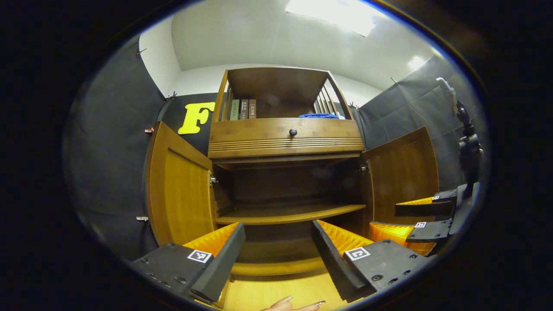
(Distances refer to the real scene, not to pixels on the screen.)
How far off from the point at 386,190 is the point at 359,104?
4.628ft

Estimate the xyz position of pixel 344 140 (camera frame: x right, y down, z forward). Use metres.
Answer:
(0.255, -0.071, 0.459)

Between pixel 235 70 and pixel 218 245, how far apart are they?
2.780 feet

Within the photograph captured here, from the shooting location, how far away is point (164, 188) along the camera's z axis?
0.162 meters

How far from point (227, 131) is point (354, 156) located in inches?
18.59

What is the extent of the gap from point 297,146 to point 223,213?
40.4cm

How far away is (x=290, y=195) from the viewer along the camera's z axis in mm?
729

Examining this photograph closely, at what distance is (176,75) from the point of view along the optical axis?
156.5 centimetres

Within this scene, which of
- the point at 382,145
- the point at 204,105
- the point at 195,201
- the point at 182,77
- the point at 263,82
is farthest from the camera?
the point at 182,77

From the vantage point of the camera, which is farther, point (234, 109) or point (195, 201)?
point (234, 109)

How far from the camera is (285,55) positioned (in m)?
1.691

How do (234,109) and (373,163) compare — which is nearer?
(373,163)

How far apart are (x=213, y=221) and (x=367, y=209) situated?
540 mm

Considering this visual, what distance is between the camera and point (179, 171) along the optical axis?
0.722 ft

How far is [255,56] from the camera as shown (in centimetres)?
168.9

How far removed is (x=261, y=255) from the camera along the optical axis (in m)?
0.540

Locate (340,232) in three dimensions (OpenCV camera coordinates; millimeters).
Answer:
(60, 79, 100)

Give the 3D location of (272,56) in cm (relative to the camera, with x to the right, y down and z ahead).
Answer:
(-4.4, -189.4, 169.8)

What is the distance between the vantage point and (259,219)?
1.401 ft

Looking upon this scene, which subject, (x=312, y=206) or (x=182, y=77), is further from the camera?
(x=182, y=77)

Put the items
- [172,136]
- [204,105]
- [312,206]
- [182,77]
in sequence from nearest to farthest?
[172,136] → [312,206] → [204,105] → [182,77]

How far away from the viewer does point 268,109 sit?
3.004ft

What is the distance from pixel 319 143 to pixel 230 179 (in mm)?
448
